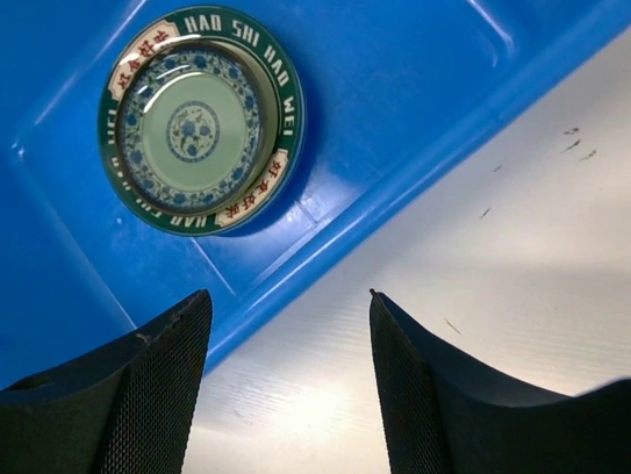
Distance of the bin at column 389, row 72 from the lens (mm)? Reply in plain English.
378 mm from the camera.
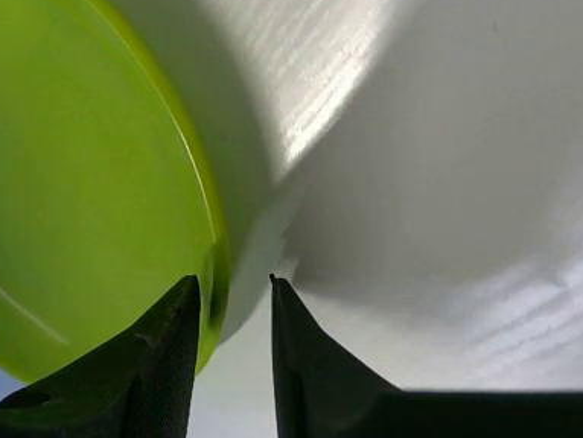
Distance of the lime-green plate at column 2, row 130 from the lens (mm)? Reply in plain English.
159 mm from the camera.
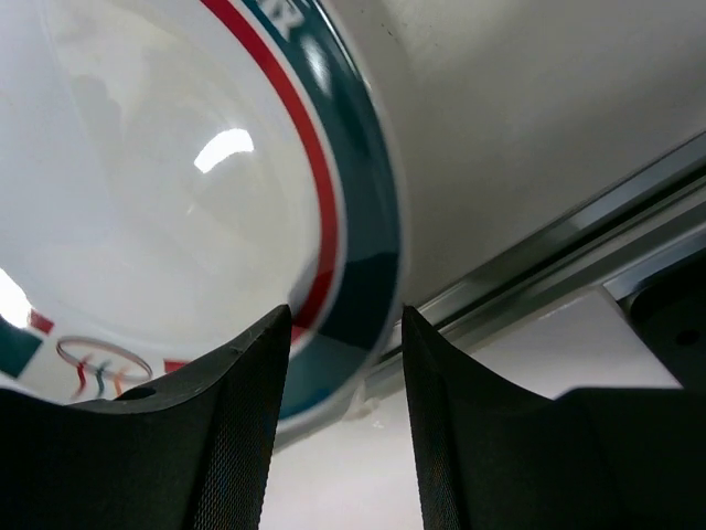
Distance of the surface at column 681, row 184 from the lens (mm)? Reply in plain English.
119 mm from the camera.
